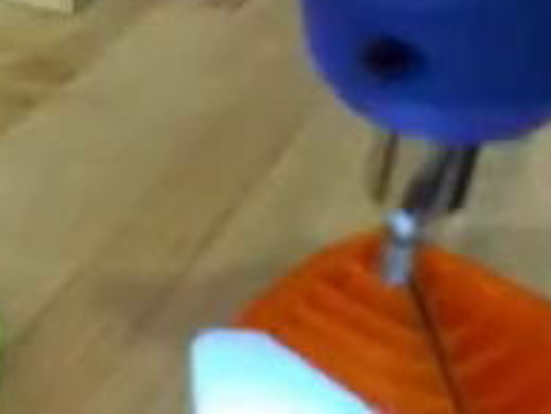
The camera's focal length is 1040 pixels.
Guess how far the spot at column 284, row 129 is from the lens. Answer: 56.5 cm
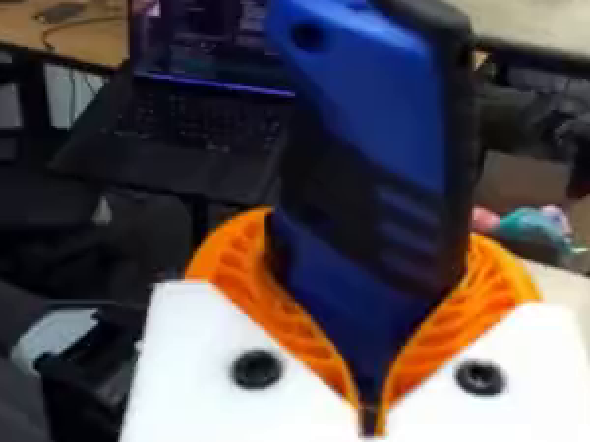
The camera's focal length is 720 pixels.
Guess how far the spot at column 77, row 256 is from the lens. Answer: 224.7 cm
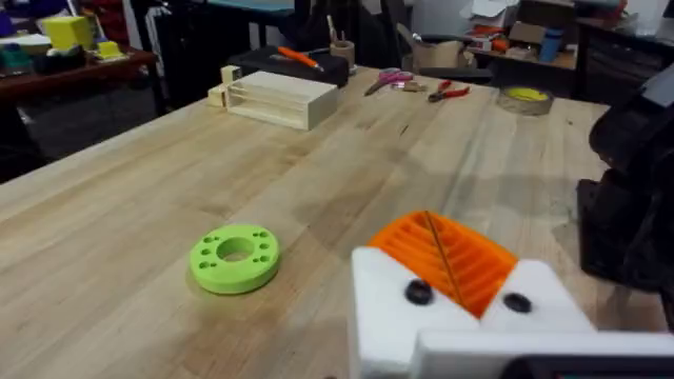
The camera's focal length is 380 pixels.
Guess how far the spot at column 526, row 64 is from the lens. Answer: 188.7 cm
